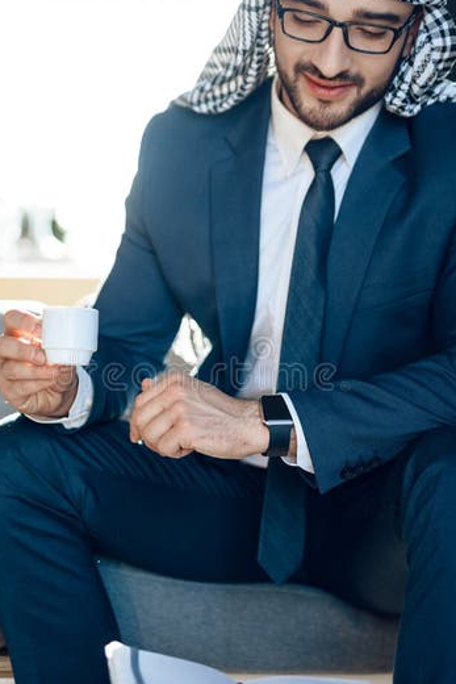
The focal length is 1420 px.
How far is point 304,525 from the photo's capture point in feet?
5.48

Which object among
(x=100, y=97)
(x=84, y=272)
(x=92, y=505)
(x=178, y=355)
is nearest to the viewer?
(x=92, y=505)

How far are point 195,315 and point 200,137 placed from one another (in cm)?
24

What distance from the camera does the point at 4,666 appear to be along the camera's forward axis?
5.75 feet

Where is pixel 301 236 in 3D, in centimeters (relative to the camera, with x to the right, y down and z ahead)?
(9, -13, 176)

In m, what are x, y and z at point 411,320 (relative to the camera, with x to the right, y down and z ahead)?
(0.23, -0.03, 1.75)

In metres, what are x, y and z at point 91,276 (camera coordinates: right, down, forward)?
(-0.31, -0.15, 3.19)

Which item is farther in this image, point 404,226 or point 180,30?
point 180,30

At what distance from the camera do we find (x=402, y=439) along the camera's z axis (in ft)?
5.14

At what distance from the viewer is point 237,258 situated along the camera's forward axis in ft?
5.92

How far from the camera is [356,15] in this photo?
1746 mm

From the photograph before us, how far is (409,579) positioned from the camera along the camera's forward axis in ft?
4.71

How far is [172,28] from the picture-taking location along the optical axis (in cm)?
646

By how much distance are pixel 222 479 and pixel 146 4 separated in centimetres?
503

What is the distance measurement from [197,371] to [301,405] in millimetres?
349

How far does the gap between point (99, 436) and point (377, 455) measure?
1.18 feet

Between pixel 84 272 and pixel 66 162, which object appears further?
pixel 66 162

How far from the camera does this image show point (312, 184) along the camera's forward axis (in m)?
1.78

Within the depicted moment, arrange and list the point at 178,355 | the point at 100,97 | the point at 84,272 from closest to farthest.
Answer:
the point at 178,355 → the point at 84,272 → the point at 100,97

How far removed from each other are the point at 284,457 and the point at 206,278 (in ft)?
1.15

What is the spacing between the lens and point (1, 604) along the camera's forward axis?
63.2 inches

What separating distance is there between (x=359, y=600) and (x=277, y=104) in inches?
25.7

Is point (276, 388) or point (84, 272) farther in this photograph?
point (84, 272)
